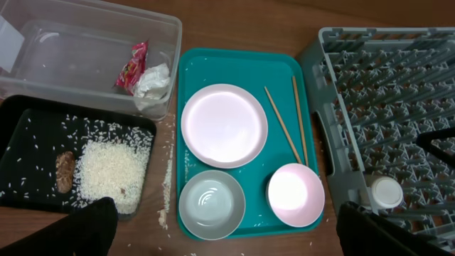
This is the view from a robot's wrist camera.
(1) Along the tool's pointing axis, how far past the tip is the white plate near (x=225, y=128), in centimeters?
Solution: 38.4 centimeters
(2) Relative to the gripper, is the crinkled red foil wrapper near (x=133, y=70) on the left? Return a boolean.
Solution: true
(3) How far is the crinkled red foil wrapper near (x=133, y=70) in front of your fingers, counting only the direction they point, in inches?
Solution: 15.4 inches
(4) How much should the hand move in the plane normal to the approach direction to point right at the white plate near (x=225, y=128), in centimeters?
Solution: left by 0.8 centimeters; down by 14.9 centimeters
